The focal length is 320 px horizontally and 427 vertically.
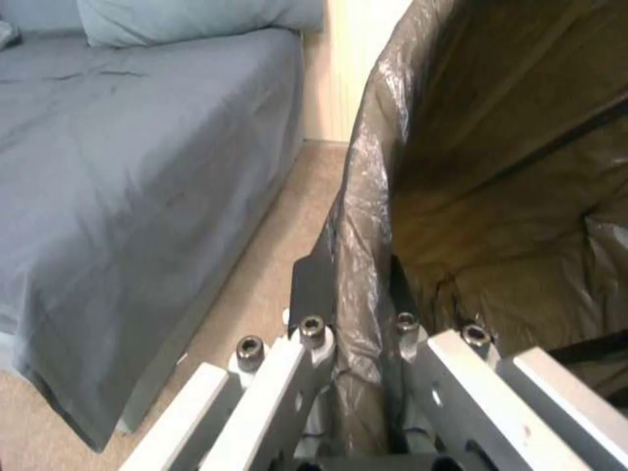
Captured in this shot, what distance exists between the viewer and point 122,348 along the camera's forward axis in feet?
1.32

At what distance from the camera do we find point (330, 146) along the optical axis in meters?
1.05

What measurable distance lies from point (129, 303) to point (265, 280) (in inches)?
12.99

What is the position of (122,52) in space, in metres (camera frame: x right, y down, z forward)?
(-0.481, -0.353, 0.799)

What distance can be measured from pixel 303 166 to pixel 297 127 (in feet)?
0.40

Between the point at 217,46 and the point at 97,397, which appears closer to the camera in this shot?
the point at 97,397

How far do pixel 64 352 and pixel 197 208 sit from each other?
22.8 cm

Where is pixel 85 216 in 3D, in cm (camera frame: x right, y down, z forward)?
(-26.4, -2.0, 36.8)

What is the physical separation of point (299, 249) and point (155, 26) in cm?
53.9

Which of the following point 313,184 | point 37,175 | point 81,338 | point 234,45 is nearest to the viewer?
point 81,338

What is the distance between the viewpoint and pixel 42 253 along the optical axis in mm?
329

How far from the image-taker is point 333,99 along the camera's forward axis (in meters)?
0.97

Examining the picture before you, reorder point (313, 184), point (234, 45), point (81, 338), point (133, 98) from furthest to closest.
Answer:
point (313, 184) → point (234, 45) → point (133, 98) → point (81, 338)

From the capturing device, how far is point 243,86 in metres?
0.62

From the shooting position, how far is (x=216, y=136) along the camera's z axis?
1.785ft

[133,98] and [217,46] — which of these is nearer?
[133,98]

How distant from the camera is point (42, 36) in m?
1.02

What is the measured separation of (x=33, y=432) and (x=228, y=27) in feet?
2.34

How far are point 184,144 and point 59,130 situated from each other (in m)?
0.23

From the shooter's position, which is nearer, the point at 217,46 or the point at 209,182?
the point at 209,182

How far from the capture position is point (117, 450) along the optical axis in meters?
0.50

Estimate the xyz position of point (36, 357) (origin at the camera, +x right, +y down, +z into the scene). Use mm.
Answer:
(-277, 87, 319)

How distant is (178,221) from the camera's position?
47.4 centimetres
